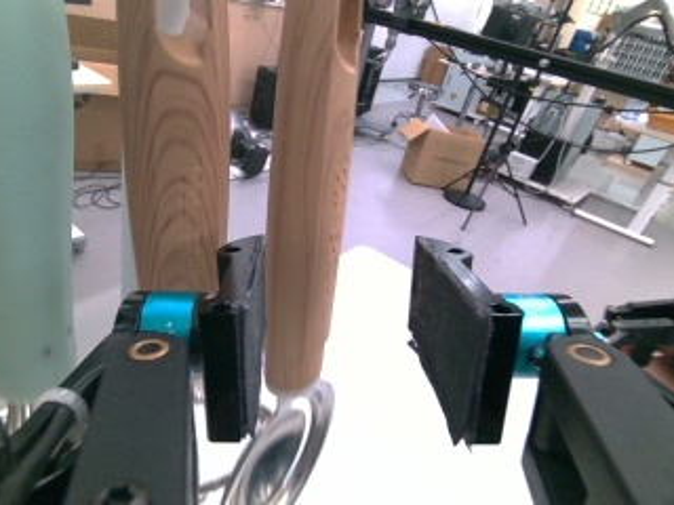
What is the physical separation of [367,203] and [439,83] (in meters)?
2.45

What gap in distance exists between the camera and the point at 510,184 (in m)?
3.53

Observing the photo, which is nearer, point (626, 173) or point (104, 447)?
point (104, 447)

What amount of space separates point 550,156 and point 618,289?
137.0 cm

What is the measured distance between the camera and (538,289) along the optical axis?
2.28m

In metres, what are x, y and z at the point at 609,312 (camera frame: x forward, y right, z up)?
(0.419, 0.236, -0.052)

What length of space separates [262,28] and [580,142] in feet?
8.13

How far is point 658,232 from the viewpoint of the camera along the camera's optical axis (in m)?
3.51

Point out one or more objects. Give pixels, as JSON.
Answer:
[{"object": "wooden handle", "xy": [308, 190]}, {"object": "pale green handle", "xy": [1, 190]}]

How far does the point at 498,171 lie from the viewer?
11.478 feet

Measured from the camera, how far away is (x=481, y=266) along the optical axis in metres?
2.33

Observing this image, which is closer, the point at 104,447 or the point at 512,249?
the point at 104,447

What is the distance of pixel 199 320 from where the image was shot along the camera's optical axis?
0.248ft

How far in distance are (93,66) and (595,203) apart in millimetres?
3528

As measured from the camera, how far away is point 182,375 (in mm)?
62

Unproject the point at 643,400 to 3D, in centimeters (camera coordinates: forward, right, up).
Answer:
(5.9, 3.7, -1.8)

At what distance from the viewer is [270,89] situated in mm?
3201

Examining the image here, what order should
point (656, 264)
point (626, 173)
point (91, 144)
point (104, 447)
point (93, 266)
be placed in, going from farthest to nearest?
point (626, 173) → point (656, 264) → point (91, 144) → point (93, 266) → point (104, 447)
